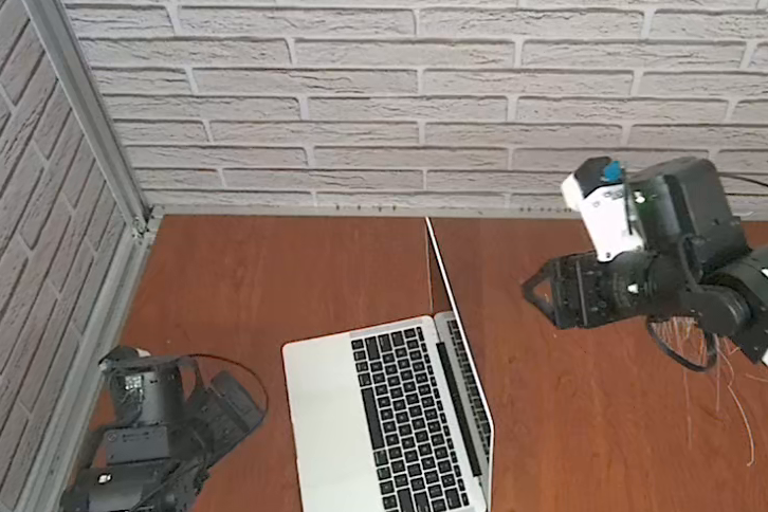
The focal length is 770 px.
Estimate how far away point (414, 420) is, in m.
0.990
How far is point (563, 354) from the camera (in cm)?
106.8
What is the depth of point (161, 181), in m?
1.232
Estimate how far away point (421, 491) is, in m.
0.931
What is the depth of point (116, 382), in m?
0.619
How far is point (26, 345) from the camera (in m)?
0.968
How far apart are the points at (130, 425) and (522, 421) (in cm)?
51.9
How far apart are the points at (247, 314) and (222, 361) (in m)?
0.412
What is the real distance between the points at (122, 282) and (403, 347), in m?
0.479
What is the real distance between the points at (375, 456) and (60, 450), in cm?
43.2
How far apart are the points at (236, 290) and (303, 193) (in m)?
0.208
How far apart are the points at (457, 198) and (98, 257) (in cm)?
56.0
